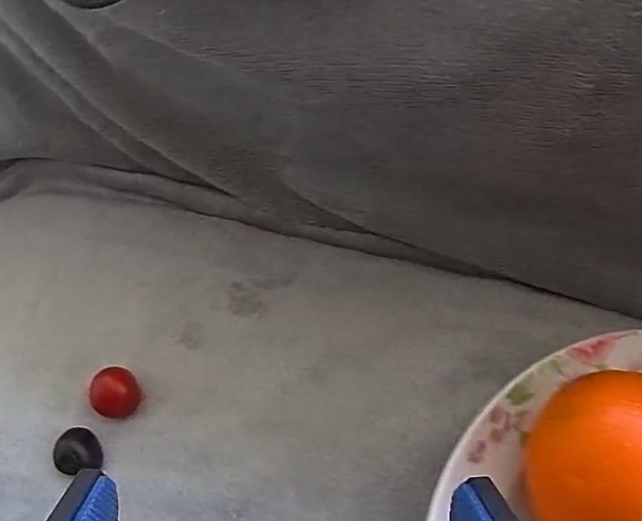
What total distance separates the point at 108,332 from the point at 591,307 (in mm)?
242

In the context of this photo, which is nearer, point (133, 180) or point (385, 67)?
point (385, 67)

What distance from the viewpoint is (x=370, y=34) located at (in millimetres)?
173

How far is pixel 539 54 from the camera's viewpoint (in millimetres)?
152

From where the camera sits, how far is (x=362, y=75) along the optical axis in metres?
0.187

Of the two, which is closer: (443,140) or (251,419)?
(443,140)

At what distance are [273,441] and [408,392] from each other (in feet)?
0.200

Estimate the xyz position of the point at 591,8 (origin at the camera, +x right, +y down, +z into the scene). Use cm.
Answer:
(7.6, -7.3, 13.5)

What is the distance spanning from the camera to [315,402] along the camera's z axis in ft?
0.777

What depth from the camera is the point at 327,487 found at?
8.36 inches

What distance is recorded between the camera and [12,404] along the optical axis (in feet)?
0.865

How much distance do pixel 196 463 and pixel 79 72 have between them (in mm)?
200

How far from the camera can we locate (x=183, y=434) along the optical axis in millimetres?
238

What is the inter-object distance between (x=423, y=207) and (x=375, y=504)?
128mm

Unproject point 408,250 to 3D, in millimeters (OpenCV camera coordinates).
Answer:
(43, -5, 275)

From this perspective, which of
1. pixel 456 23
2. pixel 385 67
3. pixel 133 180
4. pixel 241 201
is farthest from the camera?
pixel 133 180

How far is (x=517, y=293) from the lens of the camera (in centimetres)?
25.3

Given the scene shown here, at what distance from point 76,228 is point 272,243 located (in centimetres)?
13.6

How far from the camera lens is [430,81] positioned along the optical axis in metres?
0.177

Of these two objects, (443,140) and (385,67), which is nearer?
(385,67)

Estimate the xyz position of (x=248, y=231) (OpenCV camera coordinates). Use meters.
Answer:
(-0.039, -0.016, 0.305)

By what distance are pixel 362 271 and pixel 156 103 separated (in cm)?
13.0

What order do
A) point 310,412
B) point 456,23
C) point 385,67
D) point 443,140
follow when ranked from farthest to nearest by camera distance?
1. point 310,412
2. point 443,140
3. point 385,67
4. point 456,23
